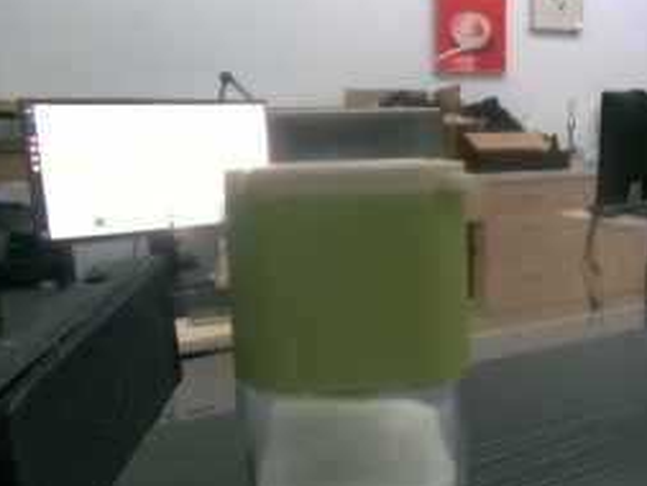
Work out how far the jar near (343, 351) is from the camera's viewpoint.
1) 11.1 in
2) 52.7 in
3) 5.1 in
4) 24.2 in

3) 5.1 in

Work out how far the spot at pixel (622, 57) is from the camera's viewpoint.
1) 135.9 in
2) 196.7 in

1) 135.9 in

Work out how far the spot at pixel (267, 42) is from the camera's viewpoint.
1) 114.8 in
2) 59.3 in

1) 114.8 in

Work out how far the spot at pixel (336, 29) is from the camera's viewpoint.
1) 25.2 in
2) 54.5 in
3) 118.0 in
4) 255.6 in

3) 118.0 in

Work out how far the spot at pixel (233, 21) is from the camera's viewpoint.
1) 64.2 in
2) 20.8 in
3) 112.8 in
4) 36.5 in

3) 112.8 in

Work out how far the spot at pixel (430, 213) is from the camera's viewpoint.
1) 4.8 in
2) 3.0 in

1) 4.8 in

